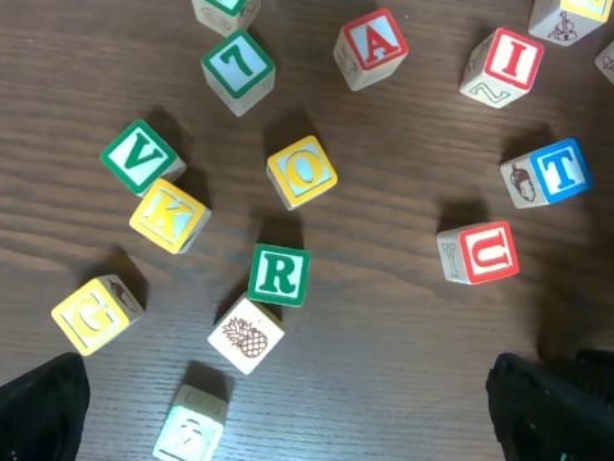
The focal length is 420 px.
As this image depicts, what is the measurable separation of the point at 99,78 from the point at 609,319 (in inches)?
13.89

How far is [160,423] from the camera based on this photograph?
23.9 cm

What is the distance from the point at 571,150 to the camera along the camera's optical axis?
0.795 feet

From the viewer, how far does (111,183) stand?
0.241 m

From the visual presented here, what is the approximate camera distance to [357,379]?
254 mm

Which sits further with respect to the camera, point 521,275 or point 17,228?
point 521,275

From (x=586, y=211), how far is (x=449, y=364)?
5.21 inches

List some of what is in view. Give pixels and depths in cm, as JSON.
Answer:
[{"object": "pineapple cube", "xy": [247, 336], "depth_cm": 21.7}]

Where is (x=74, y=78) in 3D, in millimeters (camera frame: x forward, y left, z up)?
(241, 140, 91)

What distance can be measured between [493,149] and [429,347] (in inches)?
5.17

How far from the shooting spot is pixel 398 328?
10.16 inches

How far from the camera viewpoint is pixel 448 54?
0.881ft

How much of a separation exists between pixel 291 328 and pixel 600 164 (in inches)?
8.89

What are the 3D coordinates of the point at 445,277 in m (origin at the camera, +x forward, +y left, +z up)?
(0.263, -0.086, -0.029)

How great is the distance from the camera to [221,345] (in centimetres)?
21.5

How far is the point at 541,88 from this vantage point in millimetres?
275

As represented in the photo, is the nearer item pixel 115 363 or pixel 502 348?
pixel 115 363
